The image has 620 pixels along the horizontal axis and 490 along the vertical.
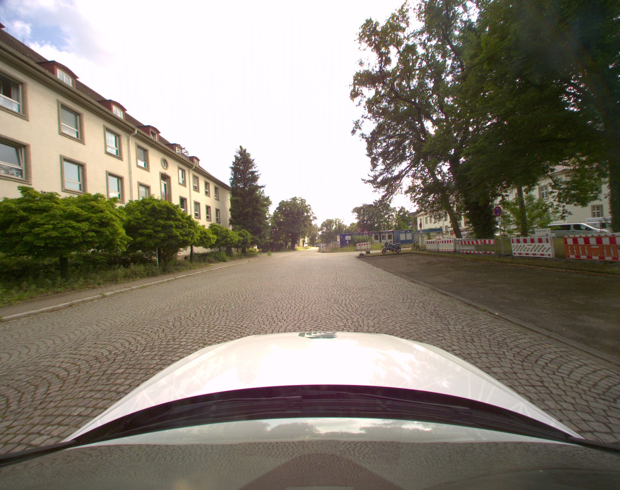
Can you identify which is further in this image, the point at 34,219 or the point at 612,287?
the point at 34,219

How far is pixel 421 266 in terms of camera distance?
12869 mm

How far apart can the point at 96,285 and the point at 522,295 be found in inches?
634

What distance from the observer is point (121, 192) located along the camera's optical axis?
61.4 ft

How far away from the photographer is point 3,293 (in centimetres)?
793

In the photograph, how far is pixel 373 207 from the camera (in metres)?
28.7

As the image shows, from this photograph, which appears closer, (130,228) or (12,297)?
(12,297)

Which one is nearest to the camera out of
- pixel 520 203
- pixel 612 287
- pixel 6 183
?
pixel 612 287

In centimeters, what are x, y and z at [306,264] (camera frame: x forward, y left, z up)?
(1833, 61, -158)

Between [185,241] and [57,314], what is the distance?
998cm

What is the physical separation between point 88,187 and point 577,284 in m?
25.3

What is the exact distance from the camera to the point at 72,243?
9.96 m

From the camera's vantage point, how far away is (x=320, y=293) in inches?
283

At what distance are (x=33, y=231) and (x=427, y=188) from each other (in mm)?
23957

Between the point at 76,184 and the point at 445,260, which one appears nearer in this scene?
the point at 445,260

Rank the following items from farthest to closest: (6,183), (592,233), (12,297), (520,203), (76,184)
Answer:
(520,203), (76,184), (6,183), (592,233), (12,297)

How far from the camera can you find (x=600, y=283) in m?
6.22

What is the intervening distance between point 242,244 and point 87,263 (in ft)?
63.2

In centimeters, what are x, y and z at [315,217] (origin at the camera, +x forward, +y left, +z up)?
(7805, -43, 864)

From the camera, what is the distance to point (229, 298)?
6708 mm

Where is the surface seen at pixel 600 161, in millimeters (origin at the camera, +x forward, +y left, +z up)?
(9639, -11879, 3377)

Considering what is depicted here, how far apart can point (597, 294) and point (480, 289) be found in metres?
2.18

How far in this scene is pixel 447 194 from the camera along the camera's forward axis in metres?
22.2
